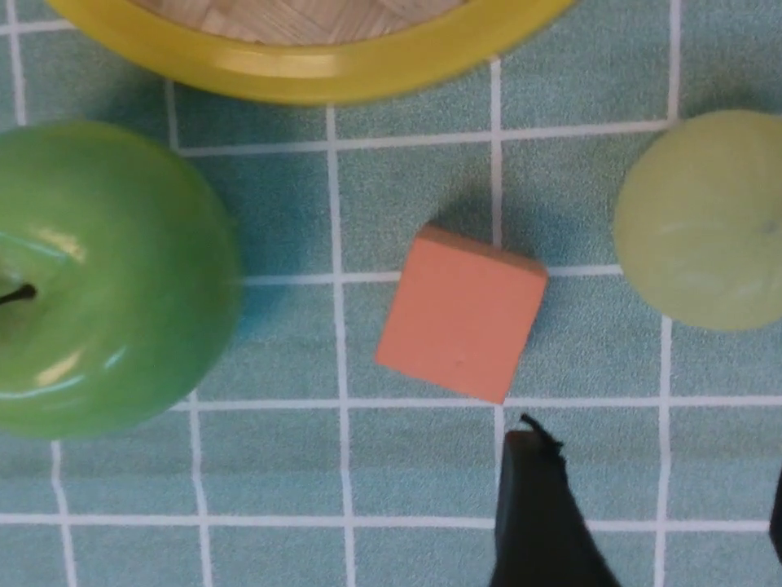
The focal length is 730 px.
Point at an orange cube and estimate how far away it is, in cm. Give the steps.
Pixel: (460, 313)
Endpoints: (396, 292), (527, 337)
Size in the image = sqrt((527 - 396)**2 + (337 - 292)**2) = 139 px
Physical size ~ 3.5 cm
Depth = focal length * physical size / size in the image = 730 * 3.5 / 139 = 18.4 cm
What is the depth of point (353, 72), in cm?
19.6
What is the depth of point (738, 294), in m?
0.18
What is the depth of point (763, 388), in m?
0.21
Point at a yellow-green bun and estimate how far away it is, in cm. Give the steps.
Pixel: (730, 219)
Endpoints: (728, 109), (728, 330)
Size in the image = 330 - 109 = 221 px
Physical size ~ 5.4 cm
Depth = focal length * physical size / size in the image = 730 * 5.4 / 221 = 17.8 cm
